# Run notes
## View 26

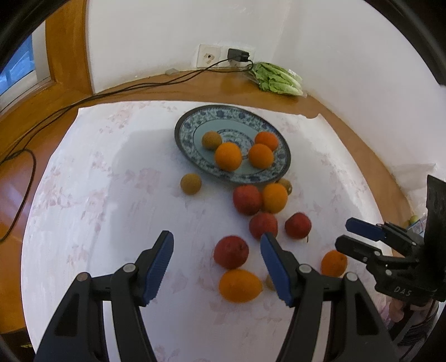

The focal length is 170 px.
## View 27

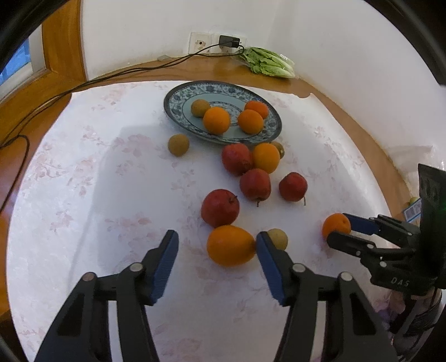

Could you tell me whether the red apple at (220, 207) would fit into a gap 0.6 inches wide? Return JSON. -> {"result": false}
